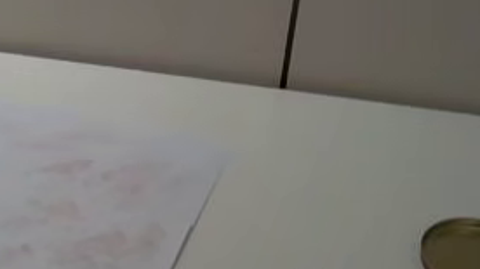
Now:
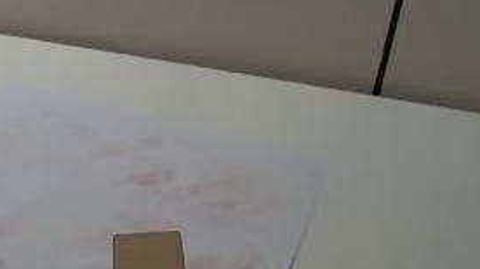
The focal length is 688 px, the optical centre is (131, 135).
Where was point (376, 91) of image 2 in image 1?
[282, 82]
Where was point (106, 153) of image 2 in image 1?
[27, 146]
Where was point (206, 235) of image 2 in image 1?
[113, 213]
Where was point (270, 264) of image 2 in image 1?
[170, 236]
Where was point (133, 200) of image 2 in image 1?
[49, 186]
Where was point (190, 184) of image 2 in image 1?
[102, 171]
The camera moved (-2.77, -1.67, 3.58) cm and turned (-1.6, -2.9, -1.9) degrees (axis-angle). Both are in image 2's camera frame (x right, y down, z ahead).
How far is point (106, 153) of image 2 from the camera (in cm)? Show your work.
Same point in image 1: (27, 146)
Lens distortion: small
With the camera's turn undone = (27, 146) rotated by (1.6, 2.9, 1.9) degrees = (62, 124)
Disparity in x = 62 - 106 = -44 px
Pixels from centre = 62 - 131 = -69 px
Depth = (focal length * move right - pixels from centre * move ahead) / disparity = (688 * (-2.77) - (-69) * 3.58) / (-44) = (-1905.76 - (-247.02)) / (-44) = -1658.74 / (-44) = 37.7 cm
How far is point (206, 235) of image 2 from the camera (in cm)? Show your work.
Same point in image 1: (113, 213)
Lens distortion: small
With the camera's turn undone = (113, 213) rotated by (1.6, 2.9, 1.9) degrees = (146, 194)
Disparity in x = 146 - 206 = -60 px
Pixels from centre = 146 - 131 = 15 px
Depth = (focal length * move right - pixels from centre * move ahead) / disparity = (688 * (-2.77) - 15 * 3.58) / (-60) = (-1905.76 - 53.7) / (-60) = -1959.46 / (-60) = 32.7 cm
